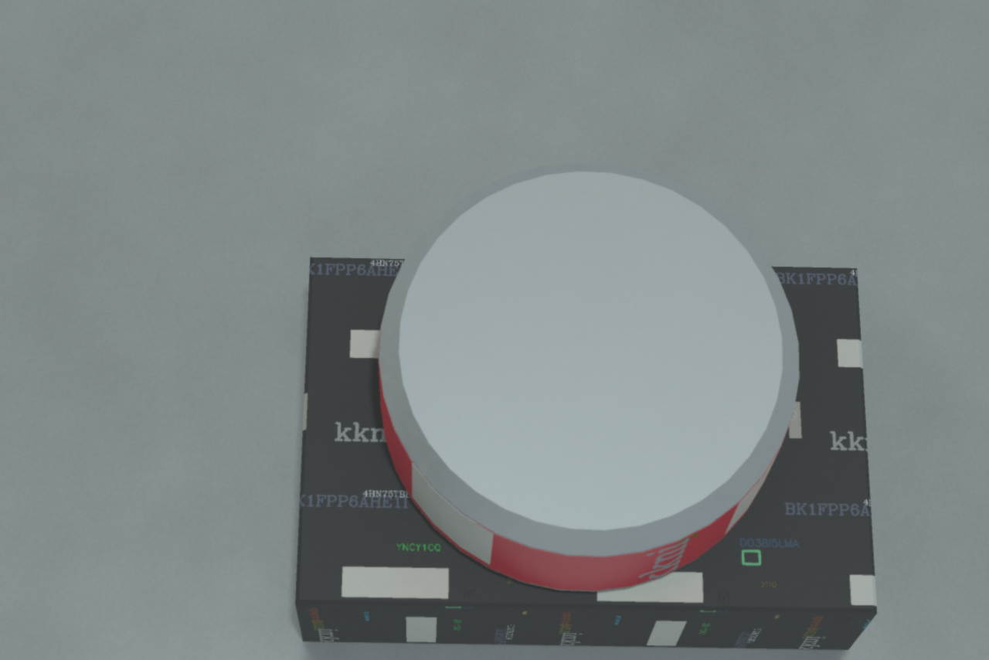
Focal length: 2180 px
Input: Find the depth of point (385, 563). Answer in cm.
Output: 45.4
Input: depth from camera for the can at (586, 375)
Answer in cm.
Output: 43.4
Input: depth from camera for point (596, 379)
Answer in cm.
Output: 43.3
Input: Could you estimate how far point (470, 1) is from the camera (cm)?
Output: 54.3
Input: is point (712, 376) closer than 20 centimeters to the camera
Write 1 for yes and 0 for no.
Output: 0
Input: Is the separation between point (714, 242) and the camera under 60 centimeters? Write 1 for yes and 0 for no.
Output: 1
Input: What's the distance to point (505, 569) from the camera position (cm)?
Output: 44.5
